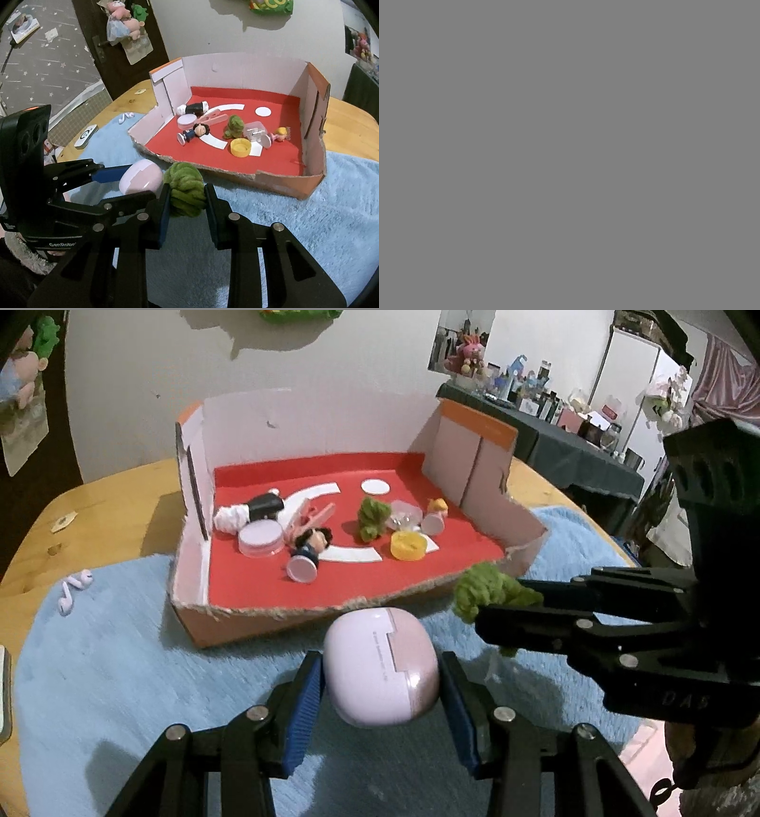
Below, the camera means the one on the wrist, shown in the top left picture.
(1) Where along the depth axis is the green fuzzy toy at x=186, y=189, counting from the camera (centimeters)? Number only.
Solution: 10.9
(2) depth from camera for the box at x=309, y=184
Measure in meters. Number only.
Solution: 0.110
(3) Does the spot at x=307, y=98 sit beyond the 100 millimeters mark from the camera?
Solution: Yes
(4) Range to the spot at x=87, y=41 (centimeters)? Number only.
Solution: 67.8
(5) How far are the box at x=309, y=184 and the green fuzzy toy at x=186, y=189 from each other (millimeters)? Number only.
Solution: 121
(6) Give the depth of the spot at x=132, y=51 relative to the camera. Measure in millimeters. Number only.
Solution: 1032
